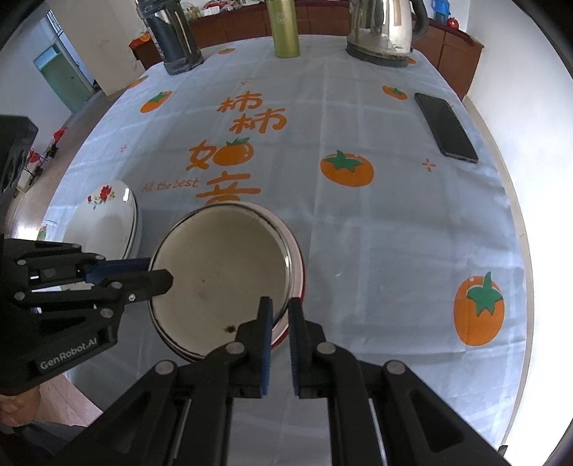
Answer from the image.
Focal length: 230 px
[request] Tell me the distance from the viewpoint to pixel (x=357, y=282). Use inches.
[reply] Estimated at 8.0 in.
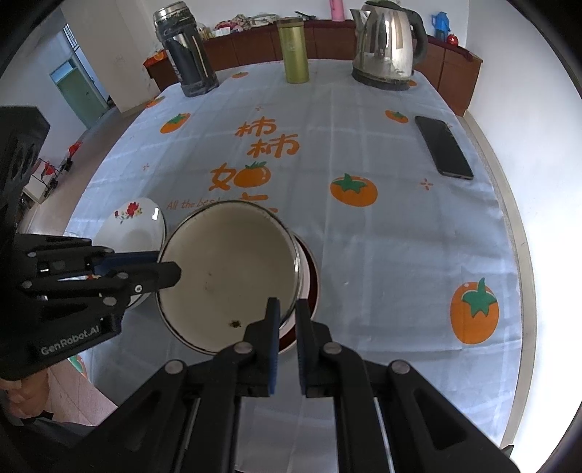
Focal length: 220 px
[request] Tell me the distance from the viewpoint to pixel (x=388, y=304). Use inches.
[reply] Estimated at 8.5 in.
